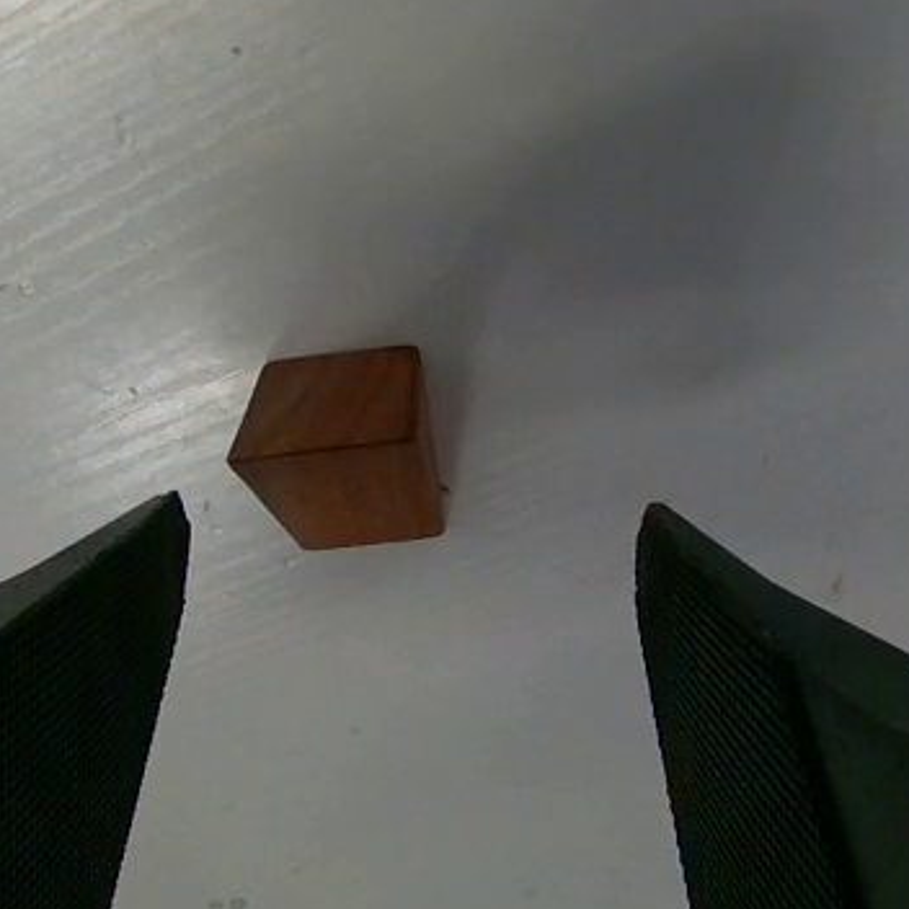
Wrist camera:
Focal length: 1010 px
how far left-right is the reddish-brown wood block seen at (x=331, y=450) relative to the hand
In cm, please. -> Left 1.2 centimeters
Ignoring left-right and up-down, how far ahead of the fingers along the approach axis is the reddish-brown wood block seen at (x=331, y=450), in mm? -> 10 millimeters
